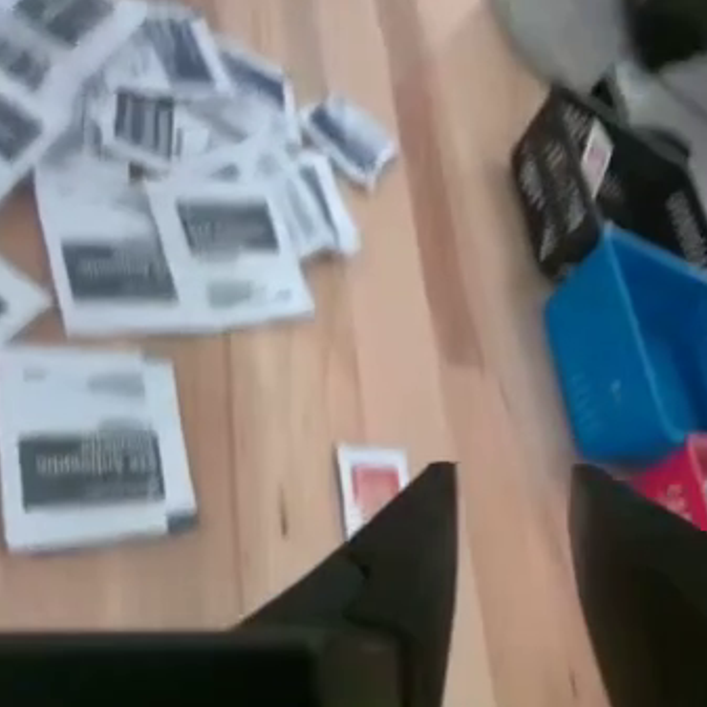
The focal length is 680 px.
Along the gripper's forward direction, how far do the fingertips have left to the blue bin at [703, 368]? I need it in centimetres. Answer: 31.8 cm
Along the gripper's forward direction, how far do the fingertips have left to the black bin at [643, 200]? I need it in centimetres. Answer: 41.2 cm
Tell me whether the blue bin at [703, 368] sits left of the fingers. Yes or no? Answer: no
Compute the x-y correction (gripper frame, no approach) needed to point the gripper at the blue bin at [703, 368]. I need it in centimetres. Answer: right by 15.3 cm, down by 9.6 cm
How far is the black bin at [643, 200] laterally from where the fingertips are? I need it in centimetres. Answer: right by 12.9 cm
